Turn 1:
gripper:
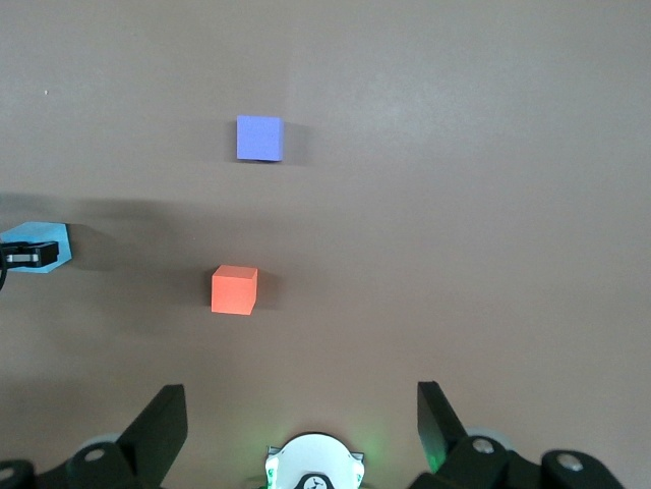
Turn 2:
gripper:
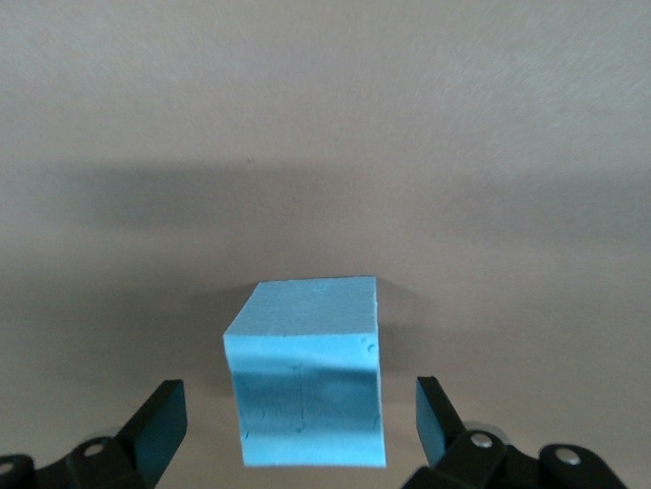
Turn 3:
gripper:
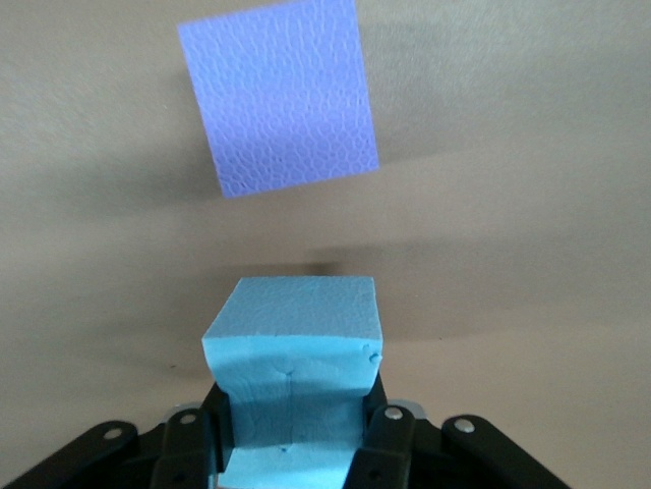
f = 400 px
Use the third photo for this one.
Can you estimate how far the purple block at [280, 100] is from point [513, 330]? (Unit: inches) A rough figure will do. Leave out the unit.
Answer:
7
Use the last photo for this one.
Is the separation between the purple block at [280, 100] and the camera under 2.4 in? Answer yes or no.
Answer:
no
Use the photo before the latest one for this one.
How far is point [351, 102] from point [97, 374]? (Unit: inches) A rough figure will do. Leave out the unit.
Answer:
8
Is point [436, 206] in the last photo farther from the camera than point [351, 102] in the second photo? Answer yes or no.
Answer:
yes
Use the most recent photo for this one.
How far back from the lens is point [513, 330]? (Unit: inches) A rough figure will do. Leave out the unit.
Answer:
9
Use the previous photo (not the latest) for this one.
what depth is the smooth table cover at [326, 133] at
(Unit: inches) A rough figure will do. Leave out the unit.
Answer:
7
